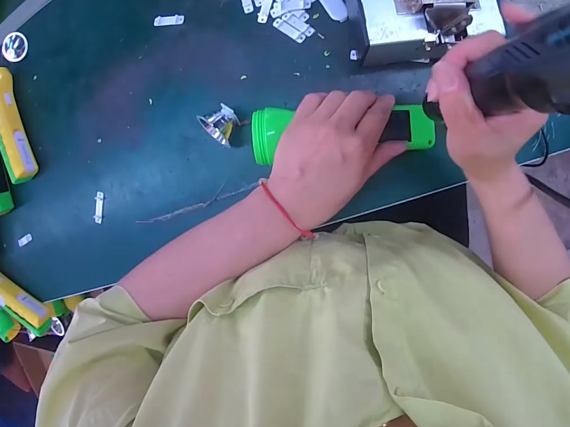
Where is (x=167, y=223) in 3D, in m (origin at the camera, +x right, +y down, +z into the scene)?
(-0.130, 0.012, 0.365)

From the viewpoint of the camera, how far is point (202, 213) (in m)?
0.356

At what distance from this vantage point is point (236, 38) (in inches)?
12.45

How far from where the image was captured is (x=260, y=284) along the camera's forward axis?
0.238 m

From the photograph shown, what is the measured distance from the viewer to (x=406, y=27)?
0.226 m

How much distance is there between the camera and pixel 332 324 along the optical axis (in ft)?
0.638

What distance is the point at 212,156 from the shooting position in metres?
0.342

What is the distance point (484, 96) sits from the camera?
0.528 feet

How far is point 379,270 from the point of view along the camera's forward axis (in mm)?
240

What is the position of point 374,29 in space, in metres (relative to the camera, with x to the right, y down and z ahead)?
(0.062, -0.139, 0.229)

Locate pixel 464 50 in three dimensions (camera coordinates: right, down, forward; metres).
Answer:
(0.102, -0.097, 0.166)

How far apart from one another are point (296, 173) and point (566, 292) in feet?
0.858

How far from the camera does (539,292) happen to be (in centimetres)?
23.8
